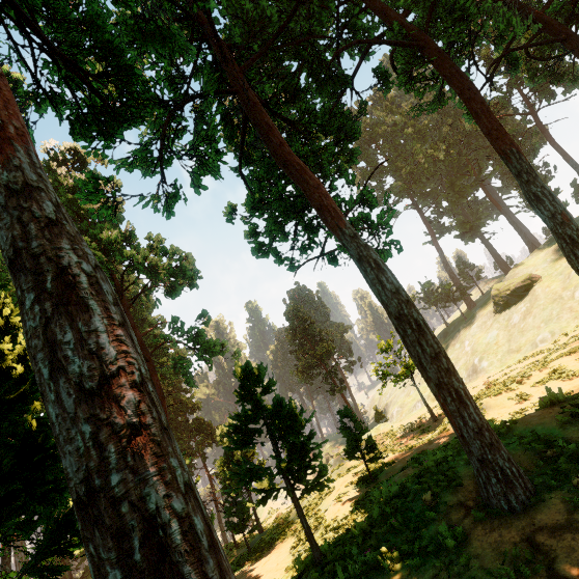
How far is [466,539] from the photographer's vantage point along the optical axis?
262 inches

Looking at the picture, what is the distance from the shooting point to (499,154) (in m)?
11.8

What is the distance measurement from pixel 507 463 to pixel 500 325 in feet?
135

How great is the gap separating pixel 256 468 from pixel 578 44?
17.8 meters

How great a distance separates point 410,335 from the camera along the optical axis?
313 inches

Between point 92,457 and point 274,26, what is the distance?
15.2m

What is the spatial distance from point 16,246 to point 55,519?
9533 millimetres

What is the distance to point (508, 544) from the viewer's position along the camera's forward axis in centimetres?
606

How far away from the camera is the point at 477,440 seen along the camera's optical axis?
7.21m

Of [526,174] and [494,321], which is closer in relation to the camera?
[526,174]

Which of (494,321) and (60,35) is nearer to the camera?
(60,35)

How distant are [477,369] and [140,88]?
42.1m

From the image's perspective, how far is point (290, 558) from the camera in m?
13.3

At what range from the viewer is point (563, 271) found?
38709 millimetres

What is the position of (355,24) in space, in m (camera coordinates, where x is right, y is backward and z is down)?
(2.32, -12.12, -9.33)

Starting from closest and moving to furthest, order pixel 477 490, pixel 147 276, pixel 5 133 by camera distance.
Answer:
pixel 5 133 < pixel 477 490 < pixel 147 276

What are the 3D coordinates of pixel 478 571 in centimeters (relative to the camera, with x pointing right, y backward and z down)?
(345, -589, 515)

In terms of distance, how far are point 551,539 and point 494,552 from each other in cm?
100

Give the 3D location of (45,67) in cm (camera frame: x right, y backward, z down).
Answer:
(-624, -864, -564)

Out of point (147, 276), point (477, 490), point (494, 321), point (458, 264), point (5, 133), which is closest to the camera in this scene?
point (5, 133)

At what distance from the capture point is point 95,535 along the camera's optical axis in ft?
4.67

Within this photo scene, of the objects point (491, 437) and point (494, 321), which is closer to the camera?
point (491, 437)

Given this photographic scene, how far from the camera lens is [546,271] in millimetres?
42352
